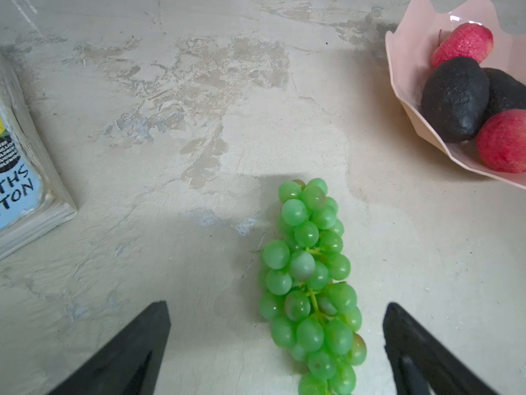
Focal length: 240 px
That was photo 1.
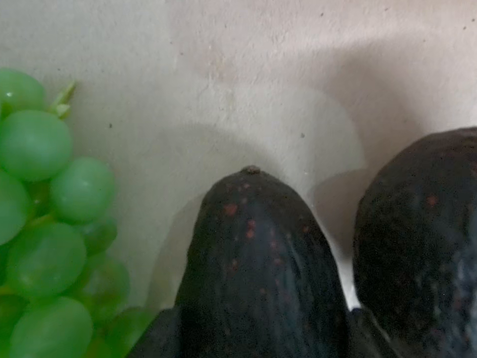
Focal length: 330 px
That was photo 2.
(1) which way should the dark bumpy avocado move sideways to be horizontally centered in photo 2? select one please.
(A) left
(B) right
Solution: A
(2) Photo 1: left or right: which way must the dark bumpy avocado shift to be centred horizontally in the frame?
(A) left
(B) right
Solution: A
